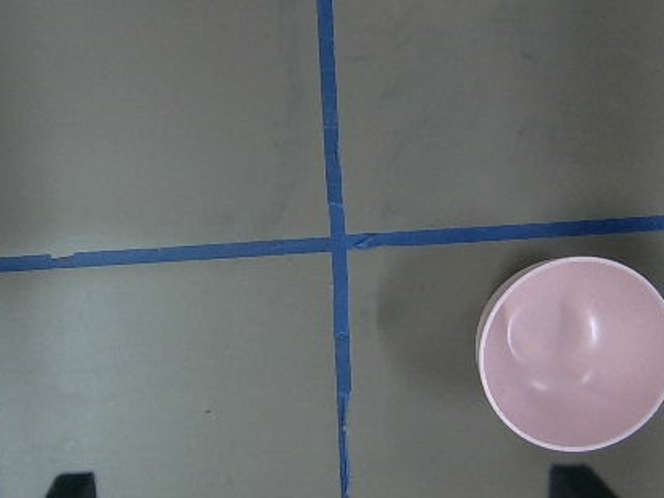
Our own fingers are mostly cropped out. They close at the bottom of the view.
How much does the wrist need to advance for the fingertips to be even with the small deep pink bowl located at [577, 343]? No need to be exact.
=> 13 inches
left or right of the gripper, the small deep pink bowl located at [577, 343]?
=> right
